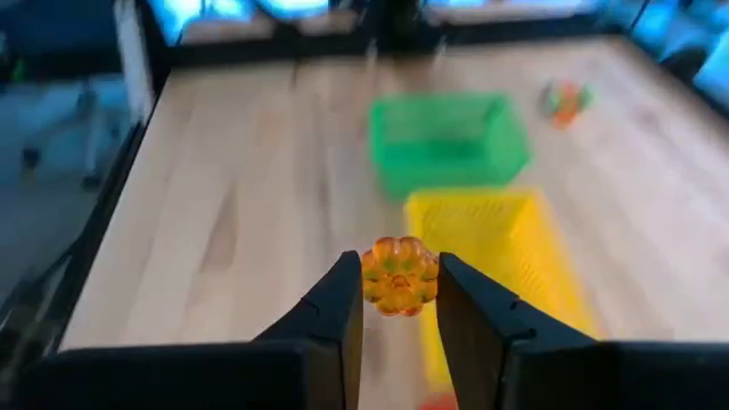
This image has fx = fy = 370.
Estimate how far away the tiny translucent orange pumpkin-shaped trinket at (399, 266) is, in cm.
9.9
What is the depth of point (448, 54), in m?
0.594
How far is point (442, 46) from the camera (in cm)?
59.4
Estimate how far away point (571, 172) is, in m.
0.420
